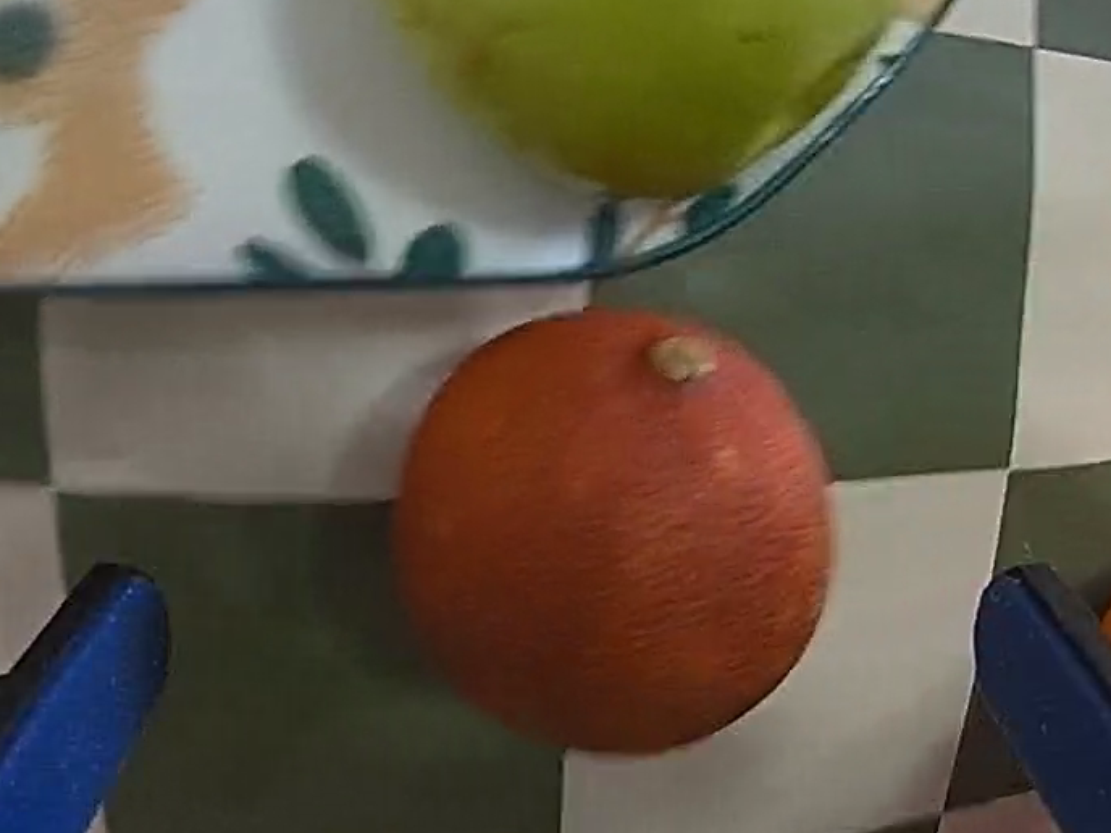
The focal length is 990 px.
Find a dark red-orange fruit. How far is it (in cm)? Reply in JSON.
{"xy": [616, 535], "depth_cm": 9.5}
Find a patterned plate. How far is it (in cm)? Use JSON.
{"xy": [171, 220], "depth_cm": 10.7}
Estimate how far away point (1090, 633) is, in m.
0.089
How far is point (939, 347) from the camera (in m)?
0.154
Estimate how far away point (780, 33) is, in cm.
8.7
